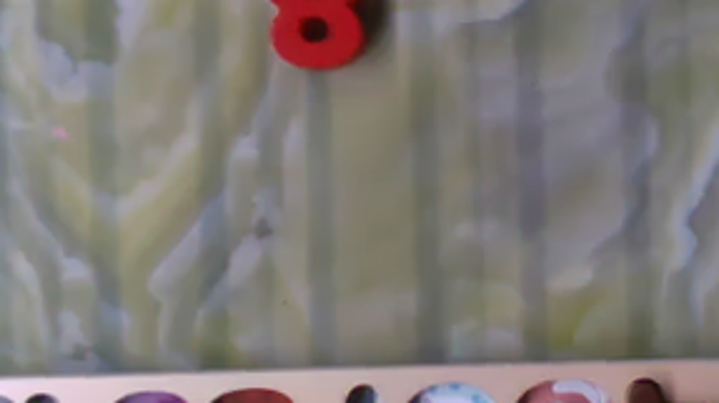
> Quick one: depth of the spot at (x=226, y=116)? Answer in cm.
around 42.0 cm
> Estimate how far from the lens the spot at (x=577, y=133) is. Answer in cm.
around 40.2 cm
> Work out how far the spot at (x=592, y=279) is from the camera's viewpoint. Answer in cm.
around 40.3 cm
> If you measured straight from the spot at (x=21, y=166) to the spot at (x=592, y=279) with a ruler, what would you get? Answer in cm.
around 20.9 cm
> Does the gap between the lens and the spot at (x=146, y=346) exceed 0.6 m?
no
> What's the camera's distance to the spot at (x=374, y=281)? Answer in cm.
around 41.5 cm
